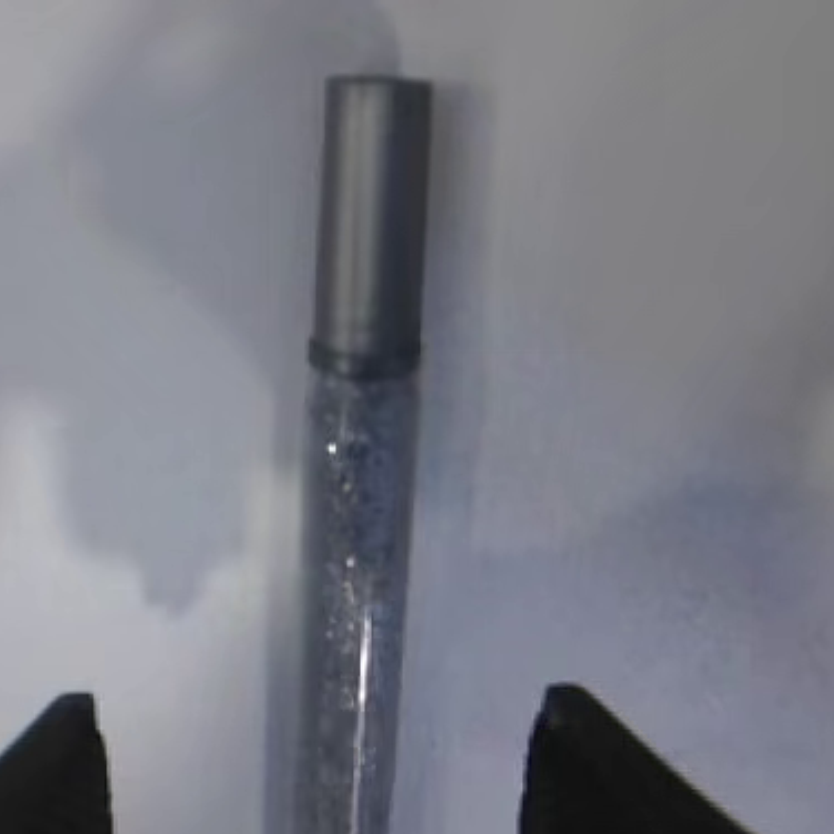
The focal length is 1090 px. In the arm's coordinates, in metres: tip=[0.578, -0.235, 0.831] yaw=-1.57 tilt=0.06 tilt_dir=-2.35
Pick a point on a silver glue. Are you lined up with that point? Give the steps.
Silver glue: at (352, 648)
Where the gripper would land: (301, 616)
Gap right in the picture ≈ 0.007 m
Gap up in the picture ≈ -0.005 m
Picture right, in the arm's axes = (cos(yaw), sin(yaw)) = (cos(-1.57), sin(-1.57)) = (0.001, -1.000)
Picture up, in the arm's axes = (-sin(yaw), cos(yaw)) = (1.000, 0.001)
Move = gap right * picture right + gap up * picture up = 0.007 * (0.001, -1.000) + (-0.005) * (1.000, 0.001) = (-0.005, -0.007) m
Target = tip + move = (0.578, -0.235) + (-0.005, -0.007) = (0.573, -0.242) m
Distance to move = sqrt((-0.005)^2 + (-0.007)^2) = 0.009 m
Lined up (within 0.02 m)? 0.009 < 0.02, so yes
